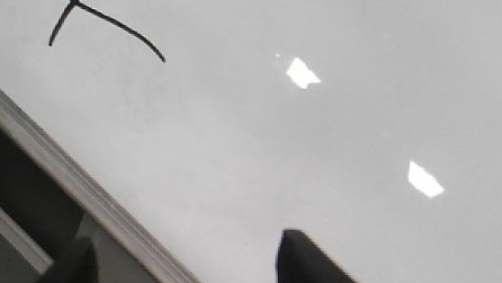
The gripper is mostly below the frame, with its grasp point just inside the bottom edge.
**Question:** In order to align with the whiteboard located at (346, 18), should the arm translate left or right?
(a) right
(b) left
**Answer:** (a)

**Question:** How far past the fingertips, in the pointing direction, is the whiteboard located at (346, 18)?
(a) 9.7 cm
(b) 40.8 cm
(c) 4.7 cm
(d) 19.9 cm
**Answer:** (d)

